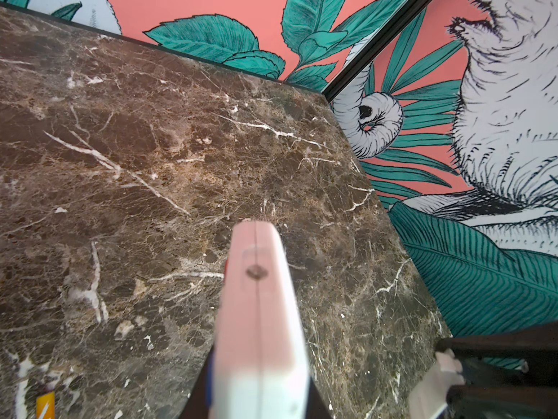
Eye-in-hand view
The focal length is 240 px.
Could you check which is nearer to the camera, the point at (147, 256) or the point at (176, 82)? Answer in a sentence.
The point at (147, 256) is nearer.
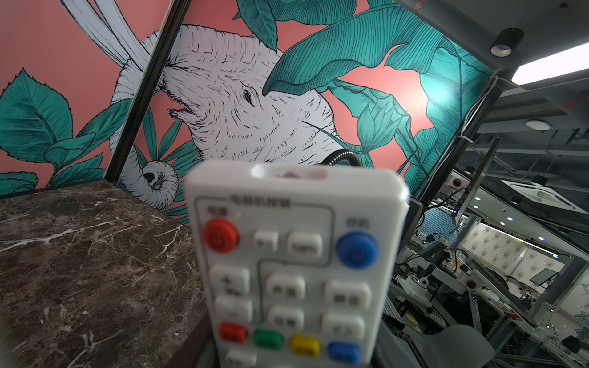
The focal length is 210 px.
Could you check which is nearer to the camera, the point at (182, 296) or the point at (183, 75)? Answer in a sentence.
The point at (182, 296) is nearer.
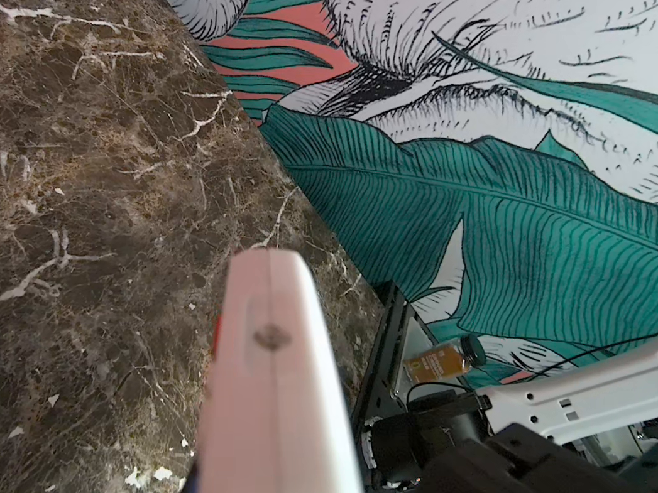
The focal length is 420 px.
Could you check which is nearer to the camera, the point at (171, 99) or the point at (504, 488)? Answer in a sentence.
The point at (504, 488) is nearer.
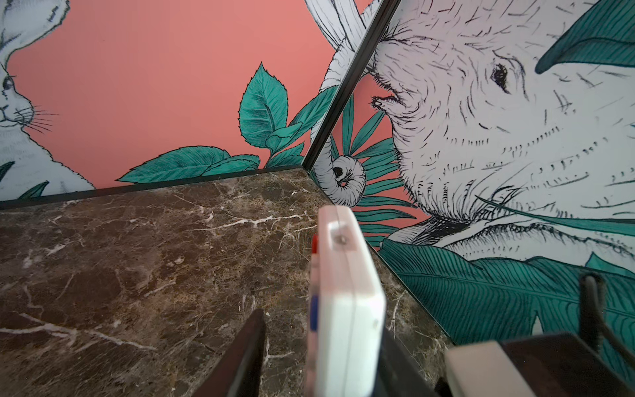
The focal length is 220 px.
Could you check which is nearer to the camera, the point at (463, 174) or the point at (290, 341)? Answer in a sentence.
The point at (290, 341) is nearer.
